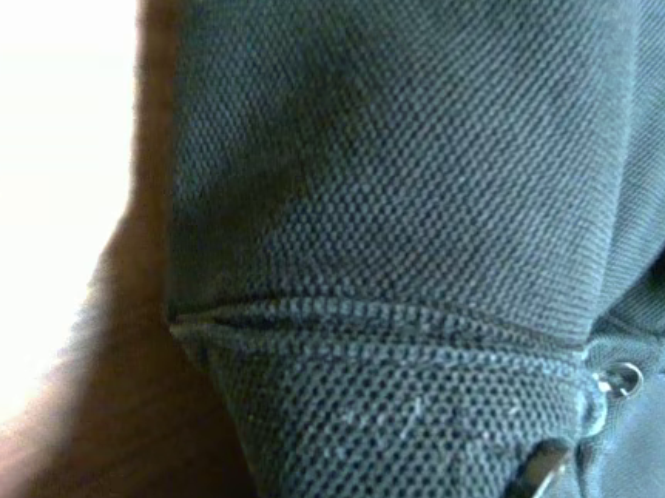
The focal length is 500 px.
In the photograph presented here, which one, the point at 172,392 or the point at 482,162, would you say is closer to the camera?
the point at 482,162

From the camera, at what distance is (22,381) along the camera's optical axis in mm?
73

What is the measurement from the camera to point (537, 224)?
0.212 ft

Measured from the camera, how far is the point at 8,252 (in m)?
0.069

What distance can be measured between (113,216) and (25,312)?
0.017 m

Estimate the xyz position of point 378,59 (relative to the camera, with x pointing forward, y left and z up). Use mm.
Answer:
(65, -6, 25)

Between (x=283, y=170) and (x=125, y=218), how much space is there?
0.086 feet

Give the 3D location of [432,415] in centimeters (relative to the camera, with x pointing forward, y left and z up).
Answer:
(5.7, -1.2, -1.9)

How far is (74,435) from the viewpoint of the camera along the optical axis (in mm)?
78

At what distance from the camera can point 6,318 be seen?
0.070 metres

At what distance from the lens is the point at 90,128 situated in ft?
0.237

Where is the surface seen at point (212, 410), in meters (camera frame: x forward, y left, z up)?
(0.092, 0.021, -0.029)

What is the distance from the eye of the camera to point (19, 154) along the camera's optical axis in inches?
2.67

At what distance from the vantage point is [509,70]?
64 millimetres

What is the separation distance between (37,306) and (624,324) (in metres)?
0.152

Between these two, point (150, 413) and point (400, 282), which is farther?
point (150, 413)

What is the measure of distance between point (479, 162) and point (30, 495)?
7.8cm

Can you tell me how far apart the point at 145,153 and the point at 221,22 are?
0.022m

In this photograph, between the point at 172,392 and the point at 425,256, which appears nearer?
the point at 425,256

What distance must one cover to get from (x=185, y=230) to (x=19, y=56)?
0.028 metres

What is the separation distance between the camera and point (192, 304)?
0.071 metres
